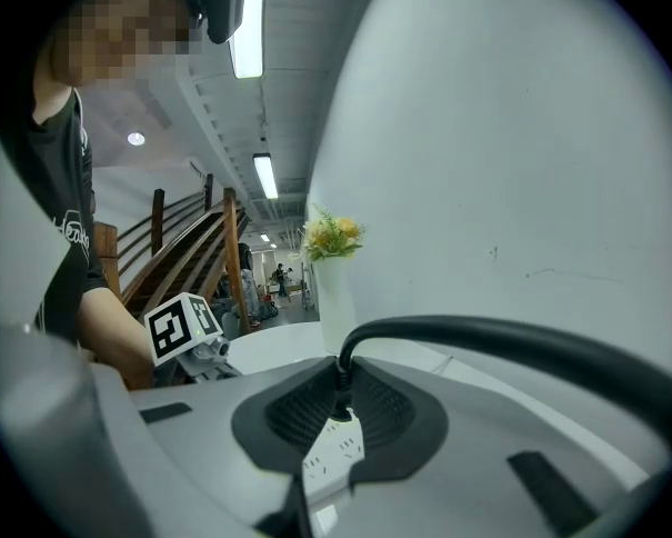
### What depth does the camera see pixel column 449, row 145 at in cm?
26.1 centimeters

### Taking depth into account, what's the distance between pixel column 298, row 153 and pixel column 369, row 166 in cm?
208.2 centimeters

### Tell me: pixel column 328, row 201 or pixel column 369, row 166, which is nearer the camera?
pixel column 369, row 166

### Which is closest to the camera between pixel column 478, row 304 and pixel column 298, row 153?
pixel column 478, row 304

